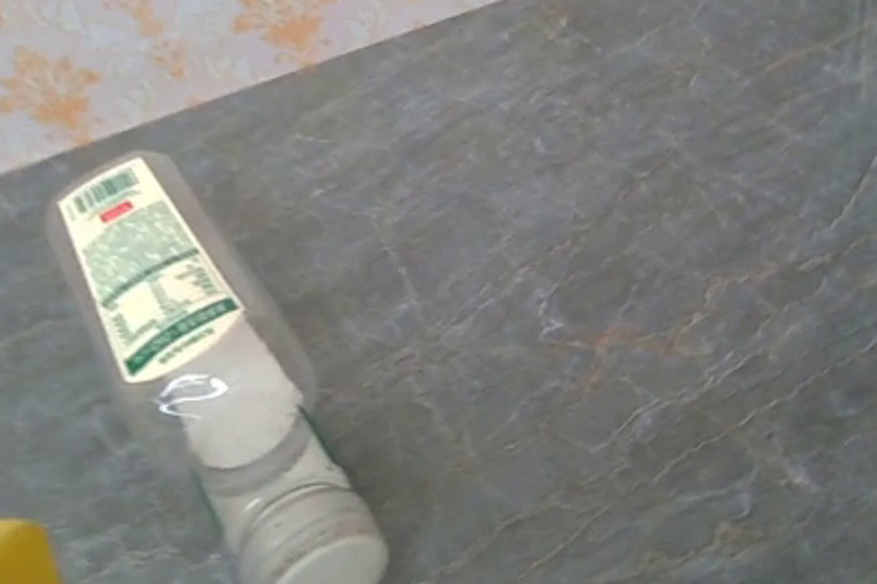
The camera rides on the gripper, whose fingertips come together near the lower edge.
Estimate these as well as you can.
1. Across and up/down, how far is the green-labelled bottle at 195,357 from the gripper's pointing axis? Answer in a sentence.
To center the green-labelled bottle at 195,357 on the tool axis, the gripper moves 0.089 meters to the left and 0.079 meters down.
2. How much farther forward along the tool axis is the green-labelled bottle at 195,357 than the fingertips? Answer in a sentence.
To be level with the green-labelled bottle at 195,357, the gripper must still advance 0.157 meters.
